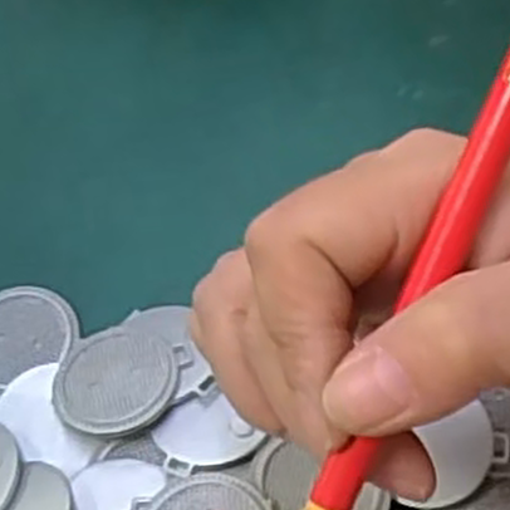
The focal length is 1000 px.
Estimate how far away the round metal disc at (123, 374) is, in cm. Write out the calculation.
Opposite edges: (54, 381), (178, 381)
Actual size ≈ 4.0 cm
Size in pixels = 178 - 54 = 124 px
Distance from the camera = focal length * actual size / size in pixels = 1000 * 4.0 / 124 = 32.3 cm
